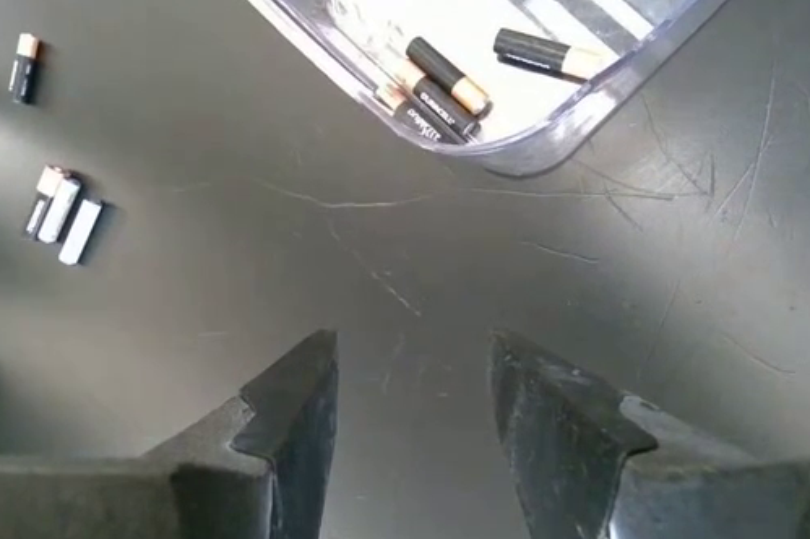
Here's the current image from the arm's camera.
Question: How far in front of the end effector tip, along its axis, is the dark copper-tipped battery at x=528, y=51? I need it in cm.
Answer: I'd say 14.2 cm.

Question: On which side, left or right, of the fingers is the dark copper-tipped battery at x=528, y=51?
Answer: Pretty sure it's right.

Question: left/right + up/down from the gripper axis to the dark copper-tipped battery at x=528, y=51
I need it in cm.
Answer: You'd move 6.2 cm right and 6.2 cm up.

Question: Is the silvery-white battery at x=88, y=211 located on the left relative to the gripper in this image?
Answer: yes

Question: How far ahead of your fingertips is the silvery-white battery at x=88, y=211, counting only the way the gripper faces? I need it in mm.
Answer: 209 mm ahead.

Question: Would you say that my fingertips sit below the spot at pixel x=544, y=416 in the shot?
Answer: No.

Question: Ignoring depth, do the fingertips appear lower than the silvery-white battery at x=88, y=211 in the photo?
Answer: Yes.

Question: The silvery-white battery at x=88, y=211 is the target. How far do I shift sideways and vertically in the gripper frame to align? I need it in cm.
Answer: The gripper should go 17.1 cm left and 2.6 cm down.

